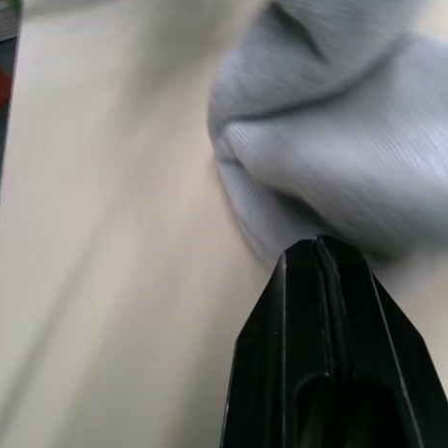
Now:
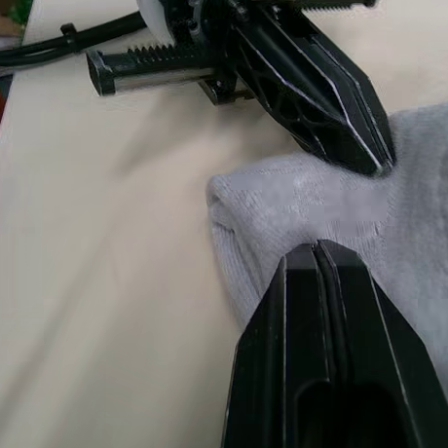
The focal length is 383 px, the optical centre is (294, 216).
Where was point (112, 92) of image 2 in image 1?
moved
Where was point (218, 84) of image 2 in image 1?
moved
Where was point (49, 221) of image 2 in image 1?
[70, 173]
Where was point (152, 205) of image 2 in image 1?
[163, 154]
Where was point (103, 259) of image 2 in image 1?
[123, 203]
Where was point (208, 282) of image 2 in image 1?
[220, 216]
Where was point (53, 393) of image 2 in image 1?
[91, 314]
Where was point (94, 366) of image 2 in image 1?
[125, 291]
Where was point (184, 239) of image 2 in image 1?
[195, 181]
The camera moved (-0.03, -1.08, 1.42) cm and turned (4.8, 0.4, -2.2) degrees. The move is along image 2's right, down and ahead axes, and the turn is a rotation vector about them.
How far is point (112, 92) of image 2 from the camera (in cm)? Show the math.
Same point in image 1: it moved, so can't triangulate
Depth by eye: about 12.0 cm
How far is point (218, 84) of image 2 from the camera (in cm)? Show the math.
Same point in image 1: it moved, so can't triangulate
Depth by eye: about 14.5 cm
